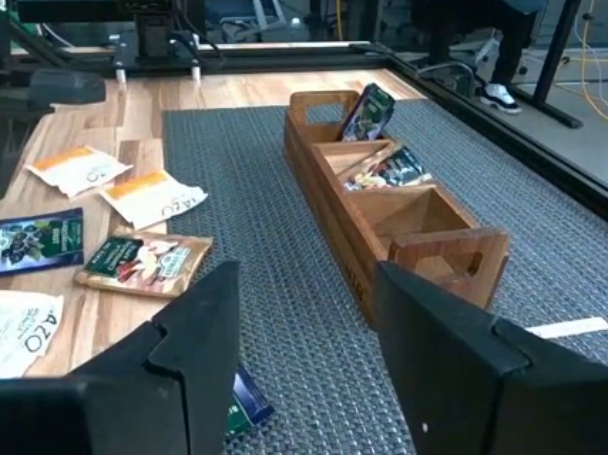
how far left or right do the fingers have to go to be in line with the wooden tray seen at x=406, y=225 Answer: Right by 9.1 cm.
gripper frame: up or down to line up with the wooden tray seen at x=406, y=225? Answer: Down.
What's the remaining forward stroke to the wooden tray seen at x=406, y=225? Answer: 21.7 cm.
